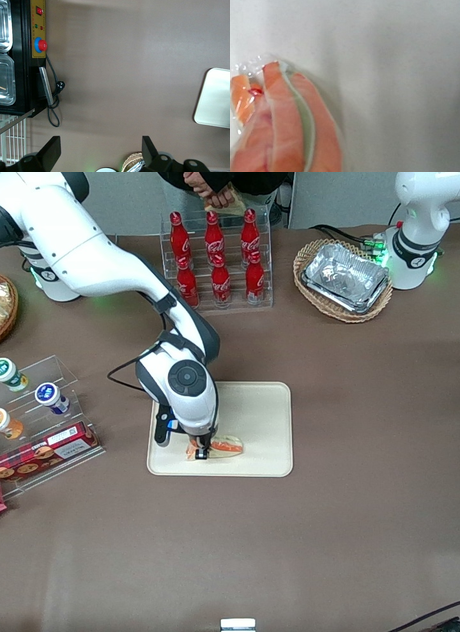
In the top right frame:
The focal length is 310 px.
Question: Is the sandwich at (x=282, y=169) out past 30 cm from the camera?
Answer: No.

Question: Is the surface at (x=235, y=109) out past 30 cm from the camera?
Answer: No.

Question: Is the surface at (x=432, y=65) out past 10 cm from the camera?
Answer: Yes.

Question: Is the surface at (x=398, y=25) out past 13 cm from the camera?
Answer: Yes.

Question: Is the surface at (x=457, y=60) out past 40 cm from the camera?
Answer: No.

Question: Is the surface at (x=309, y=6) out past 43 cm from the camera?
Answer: No.

